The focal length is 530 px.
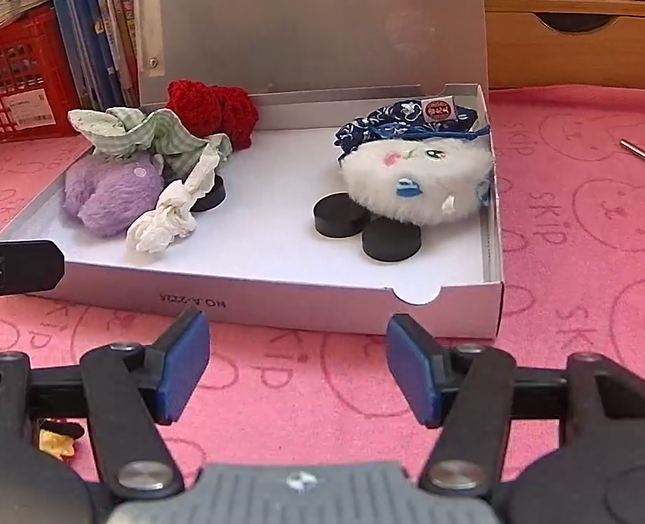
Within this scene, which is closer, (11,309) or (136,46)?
(11,309)

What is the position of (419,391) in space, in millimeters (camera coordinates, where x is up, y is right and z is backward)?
(-25, 18, -97)

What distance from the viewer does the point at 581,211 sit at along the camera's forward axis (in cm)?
30.3

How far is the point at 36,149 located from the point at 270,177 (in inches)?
11.91

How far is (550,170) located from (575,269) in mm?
105

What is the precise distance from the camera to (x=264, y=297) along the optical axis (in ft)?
0.808

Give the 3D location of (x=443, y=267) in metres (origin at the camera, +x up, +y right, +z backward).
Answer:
(-0.004, 0.064, -0.277)

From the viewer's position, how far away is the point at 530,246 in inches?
11.29

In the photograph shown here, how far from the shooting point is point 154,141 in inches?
14.31

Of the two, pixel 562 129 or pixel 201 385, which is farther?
pixel 562 129

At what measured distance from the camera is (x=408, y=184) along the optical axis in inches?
10.96

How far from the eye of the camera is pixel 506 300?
25.8 centimetres

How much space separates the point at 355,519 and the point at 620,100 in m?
0.452

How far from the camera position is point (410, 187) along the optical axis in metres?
0.281

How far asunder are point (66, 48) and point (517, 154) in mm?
442

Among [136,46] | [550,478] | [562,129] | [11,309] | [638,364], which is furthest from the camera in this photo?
[136,46]

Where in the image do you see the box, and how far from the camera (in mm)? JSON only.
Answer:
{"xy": [309, 303], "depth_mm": 242}

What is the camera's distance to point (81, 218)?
1.103 ft
